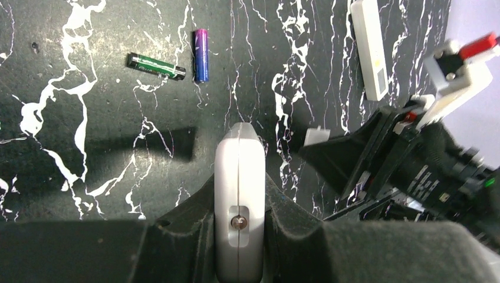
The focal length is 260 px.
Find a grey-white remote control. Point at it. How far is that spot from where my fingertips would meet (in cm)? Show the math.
Where the fingertips would meet: at (241, 174), depth ≈ 14.9 cm
Grey-white remote control: at (369, 49), depth ≈ 35.4 cm
Forward = object depth - fingertip depth = 35.4 - 14.9 = 20.5 cm
Right of the fingertips ≈ 17.7 cm
Down from the fingertips ≈ -15.0 cm
Total distance = √(forward² + right² + down²) = √(20.5² + 17.7² + (-15.0)²) = 31.0 cm
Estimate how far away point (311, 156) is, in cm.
30.0
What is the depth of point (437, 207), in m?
0.215
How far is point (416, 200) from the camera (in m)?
0.226
